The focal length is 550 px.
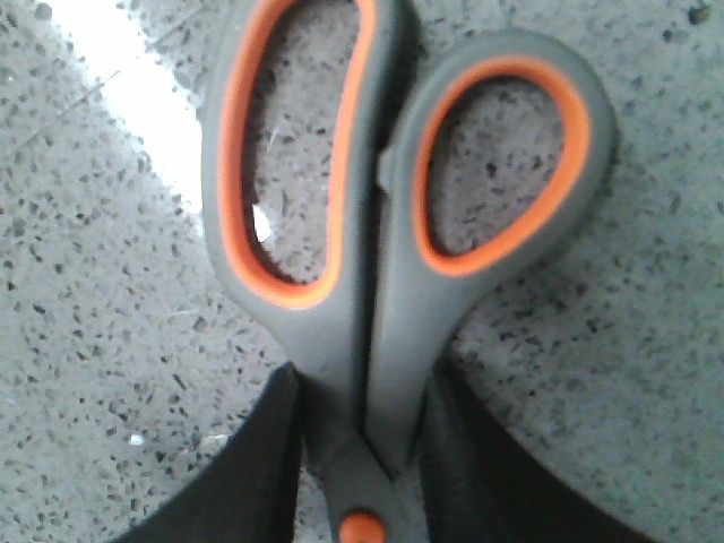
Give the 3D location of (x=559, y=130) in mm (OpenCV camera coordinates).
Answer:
(40, -27, 116)

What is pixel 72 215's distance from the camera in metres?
0.121

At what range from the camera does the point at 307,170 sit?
11.8 centimetres

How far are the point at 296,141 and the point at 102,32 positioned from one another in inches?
1.76

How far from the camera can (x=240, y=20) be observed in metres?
0.104

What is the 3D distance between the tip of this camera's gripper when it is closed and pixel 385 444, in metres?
0.008

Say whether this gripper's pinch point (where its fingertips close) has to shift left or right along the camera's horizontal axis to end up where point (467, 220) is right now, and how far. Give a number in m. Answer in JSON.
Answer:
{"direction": "right", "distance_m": 0.021}

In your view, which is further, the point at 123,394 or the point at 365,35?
the point at 123,394

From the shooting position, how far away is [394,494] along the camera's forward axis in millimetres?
118

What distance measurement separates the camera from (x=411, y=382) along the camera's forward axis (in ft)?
0.382

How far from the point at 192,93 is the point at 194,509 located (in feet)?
0.270

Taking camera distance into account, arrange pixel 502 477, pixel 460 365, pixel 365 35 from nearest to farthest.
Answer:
1. pixel 502 477
2. pixel 365 35
3. pixel 460 365

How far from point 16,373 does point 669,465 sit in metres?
0.152

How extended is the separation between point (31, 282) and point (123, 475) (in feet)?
0.162

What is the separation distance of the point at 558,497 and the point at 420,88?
73 mm

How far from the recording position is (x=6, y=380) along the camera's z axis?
0.128 meters

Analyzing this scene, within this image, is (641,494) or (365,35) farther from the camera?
(641,494)

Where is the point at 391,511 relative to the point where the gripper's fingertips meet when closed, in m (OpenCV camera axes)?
(0.005, 0.022, 0.001)

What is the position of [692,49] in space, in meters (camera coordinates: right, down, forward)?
(0.067, -0.043, 0.114)

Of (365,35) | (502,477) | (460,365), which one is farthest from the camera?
(460,365)

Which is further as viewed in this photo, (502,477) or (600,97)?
(600,97)

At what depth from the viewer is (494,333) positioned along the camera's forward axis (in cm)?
12.5

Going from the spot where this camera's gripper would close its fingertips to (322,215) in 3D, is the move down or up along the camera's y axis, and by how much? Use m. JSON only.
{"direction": "up", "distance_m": 0.041}

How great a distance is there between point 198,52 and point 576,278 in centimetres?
9.4

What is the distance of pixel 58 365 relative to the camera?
0.127 metres

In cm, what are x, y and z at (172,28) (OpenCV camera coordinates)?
(-4.0, -4.7, 11.4)

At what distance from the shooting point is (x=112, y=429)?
0.424ft
